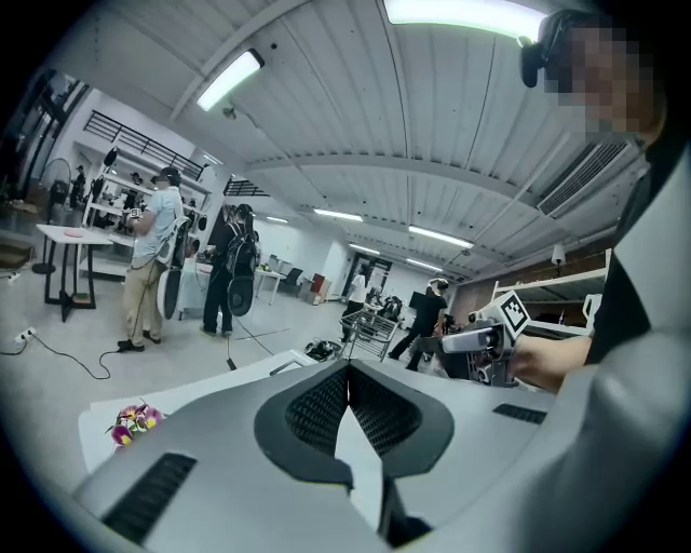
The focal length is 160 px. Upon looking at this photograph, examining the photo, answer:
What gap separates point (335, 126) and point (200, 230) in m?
2.747

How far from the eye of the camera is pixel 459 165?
1.536 m

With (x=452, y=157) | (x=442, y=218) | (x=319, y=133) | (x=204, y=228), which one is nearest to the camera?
(x=452, y=157)

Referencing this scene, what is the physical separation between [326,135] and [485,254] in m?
4.000

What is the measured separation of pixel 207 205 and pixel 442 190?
4250mm

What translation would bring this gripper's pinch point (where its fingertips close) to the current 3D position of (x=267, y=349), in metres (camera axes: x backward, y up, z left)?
(-1.831, -0.907, 1.041)

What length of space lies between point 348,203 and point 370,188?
102.2 cm

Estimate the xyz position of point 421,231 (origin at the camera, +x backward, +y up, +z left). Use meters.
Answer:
(-2.886, 0.874, -1.464)

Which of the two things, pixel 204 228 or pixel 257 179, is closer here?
pixel 204 228

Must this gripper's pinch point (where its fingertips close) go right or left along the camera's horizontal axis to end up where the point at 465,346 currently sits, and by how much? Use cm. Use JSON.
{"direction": "right", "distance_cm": 18.1}

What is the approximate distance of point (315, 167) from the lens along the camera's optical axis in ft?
7.785

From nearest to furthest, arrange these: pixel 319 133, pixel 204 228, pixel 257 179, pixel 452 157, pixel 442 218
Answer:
pixel 452 157 < pixel 319 133 < pixel 204 228 < pixel 442 218 < pixel 257 179

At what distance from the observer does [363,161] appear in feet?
6.571

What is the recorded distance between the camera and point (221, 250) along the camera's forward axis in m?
1.497

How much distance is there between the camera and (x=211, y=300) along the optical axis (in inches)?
63.65

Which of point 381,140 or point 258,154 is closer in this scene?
point 381,140

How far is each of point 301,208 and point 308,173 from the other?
1.911 metres

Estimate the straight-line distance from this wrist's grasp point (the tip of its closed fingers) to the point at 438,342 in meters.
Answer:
0.195

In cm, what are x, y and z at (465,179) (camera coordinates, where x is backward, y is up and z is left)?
(-152.2, 117.7, -145.5)

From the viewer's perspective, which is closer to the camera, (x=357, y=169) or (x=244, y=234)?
(x=244, y=234)

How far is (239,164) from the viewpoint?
2.869 meters

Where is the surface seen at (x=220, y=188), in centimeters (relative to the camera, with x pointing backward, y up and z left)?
(-272.9, 190.5, 265.7)

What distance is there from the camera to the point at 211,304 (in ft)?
5.311

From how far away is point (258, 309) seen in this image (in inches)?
123.92

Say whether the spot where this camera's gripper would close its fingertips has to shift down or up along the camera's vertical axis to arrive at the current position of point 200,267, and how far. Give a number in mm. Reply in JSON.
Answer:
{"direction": "up", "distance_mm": 193}

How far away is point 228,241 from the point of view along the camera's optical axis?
58.63 inches

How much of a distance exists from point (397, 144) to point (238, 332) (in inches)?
129.22
